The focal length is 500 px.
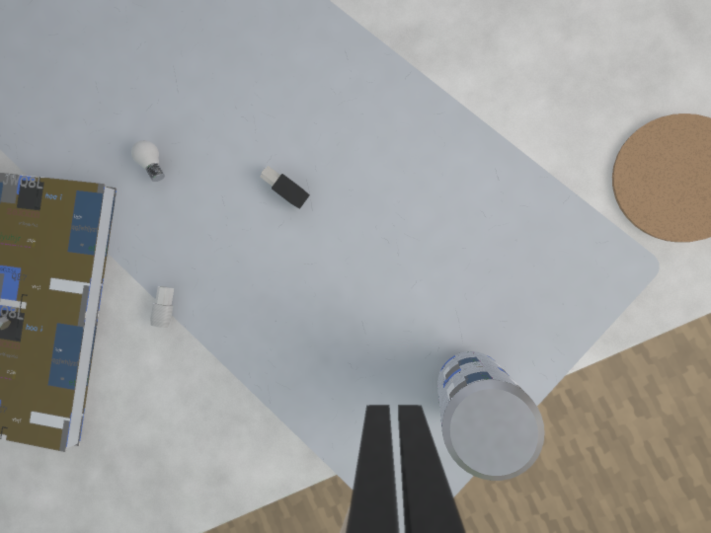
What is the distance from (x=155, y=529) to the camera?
425 mm

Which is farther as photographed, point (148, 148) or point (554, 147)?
point (148, 148)

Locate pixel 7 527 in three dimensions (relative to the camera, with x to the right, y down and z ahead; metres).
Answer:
(-0.313, 0.235, 0.445)

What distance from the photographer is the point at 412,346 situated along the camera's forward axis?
1.314ft

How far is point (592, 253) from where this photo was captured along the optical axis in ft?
1.261

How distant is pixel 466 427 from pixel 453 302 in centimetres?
14.8

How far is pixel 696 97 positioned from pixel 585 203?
0.379 feet

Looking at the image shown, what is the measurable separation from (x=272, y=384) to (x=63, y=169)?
27.5 cm

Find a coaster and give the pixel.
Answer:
[667, 178]

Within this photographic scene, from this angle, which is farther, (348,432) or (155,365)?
(155,365)

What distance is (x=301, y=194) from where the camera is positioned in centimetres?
40.7

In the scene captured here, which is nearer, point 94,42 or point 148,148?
point 148,148

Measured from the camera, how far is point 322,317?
0.412 meters

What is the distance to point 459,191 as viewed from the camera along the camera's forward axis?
0.401m

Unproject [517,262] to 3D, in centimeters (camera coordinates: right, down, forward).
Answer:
(12.8, -0.4, 39.2)

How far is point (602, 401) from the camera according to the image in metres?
1.258

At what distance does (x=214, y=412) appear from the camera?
1.387 ft

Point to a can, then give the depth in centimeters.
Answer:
[487,418], 26.1 centimeters

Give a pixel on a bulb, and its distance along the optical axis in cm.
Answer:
[148, 159], 42.2 cm

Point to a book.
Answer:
(49, 303)

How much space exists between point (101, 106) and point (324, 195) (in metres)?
0.225

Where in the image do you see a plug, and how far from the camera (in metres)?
(285, 187), 0.409 metres
